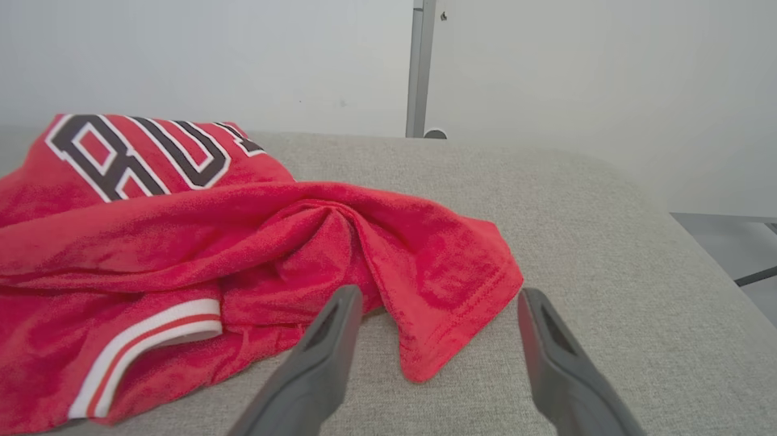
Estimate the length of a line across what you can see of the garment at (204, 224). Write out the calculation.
Real span: about 13.0 cm
Edges: (192, 123), (223, 379)
Apparent span = sqrt((223 - 192)^2 + (379 - 123)^2) = 258 px
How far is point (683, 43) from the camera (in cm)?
69.4
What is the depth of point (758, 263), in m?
0.966
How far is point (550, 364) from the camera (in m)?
0.083
